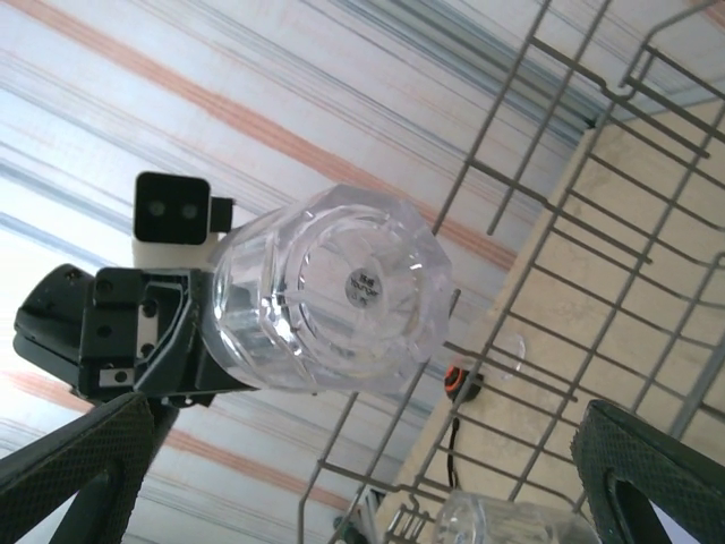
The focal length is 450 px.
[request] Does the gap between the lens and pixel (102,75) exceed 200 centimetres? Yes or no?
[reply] No.
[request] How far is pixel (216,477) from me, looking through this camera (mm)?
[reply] It's roughly 778 millimetres from the lens.
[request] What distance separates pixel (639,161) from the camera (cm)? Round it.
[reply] Estimated at 52 centimetres.
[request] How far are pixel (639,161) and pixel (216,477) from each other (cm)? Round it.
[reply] Around 80 centimetres.
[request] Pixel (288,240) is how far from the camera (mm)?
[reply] The depth is 133 millimetres.
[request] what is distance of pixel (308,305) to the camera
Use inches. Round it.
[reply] 5 inches.
